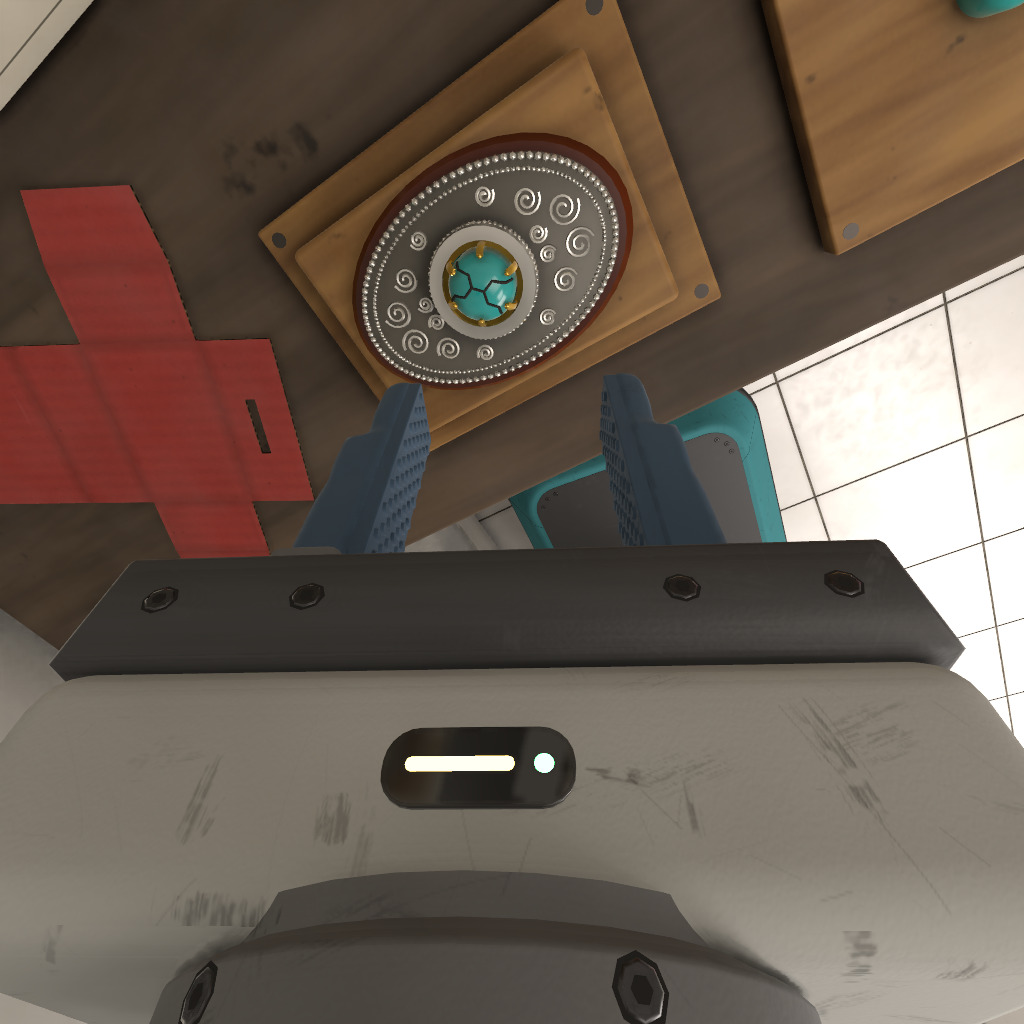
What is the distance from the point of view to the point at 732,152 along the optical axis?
0.22m

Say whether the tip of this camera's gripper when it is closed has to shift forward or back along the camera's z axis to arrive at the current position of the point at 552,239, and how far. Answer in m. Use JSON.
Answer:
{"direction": "forward", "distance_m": 0.034}

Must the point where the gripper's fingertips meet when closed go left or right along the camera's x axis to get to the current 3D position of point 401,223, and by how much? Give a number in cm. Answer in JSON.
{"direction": "left", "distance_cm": 4.0}

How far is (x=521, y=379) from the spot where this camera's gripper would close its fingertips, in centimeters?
7.5

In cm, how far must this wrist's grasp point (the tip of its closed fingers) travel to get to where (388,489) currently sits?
5.7

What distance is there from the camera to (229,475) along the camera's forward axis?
306 millimetres

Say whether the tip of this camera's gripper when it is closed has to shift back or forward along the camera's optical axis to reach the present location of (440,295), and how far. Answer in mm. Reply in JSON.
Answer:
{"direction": "forward", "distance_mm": 36}

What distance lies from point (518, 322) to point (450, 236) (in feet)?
0.12

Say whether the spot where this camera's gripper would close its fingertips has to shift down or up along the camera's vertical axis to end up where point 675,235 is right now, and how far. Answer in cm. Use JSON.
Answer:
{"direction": "up", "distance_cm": 8.2}

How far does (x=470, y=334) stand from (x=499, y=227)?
37 millimetres

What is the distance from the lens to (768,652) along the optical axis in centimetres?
6.3

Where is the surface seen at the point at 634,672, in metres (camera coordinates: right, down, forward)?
(0.014, 0.018, 0.062)

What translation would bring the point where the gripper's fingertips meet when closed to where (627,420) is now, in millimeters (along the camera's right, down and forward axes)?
(28, 8, -29)

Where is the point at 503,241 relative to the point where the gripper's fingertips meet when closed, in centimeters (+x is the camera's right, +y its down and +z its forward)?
(-0.3, -6.2, 2.6)

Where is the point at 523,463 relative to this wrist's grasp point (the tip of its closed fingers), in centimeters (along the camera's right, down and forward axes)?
(0.6, 0.4, 13.4)

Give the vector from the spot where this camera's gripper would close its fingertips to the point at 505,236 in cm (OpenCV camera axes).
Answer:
(-0.3, -6.4, 2.5)

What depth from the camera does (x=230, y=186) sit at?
23.0 centimetres

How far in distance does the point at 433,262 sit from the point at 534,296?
0.123 feet

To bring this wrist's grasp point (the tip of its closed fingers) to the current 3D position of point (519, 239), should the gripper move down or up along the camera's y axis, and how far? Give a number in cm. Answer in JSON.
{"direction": "up", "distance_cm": 6.4}

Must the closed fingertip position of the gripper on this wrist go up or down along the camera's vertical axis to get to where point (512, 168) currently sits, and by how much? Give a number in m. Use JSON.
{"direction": "up", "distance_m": 0.085}
